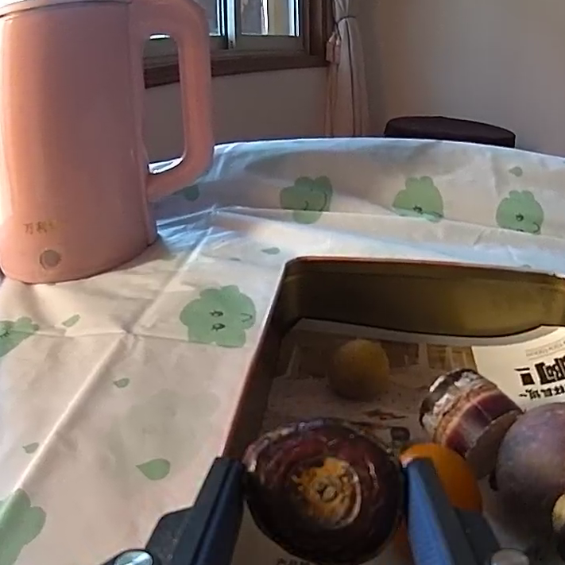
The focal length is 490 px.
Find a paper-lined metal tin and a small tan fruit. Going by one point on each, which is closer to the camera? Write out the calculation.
Paper-lined metal tin: pixel (414, 270), depth ≈ 23.7 cm
Small tan fruit: pixel (358, 367), depth ≈ 20.9 cm
Compare the depths: 20.9 < 23.7
Answer: small tan fruit
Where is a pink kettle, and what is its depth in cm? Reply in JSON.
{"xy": [89, 139], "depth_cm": 29.3}
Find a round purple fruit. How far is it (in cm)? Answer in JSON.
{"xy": [549, 453], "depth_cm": 13.5}
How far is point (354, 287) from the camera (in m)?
0.246
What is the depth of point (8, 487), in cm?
16.5
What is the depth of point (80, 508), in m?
0.162
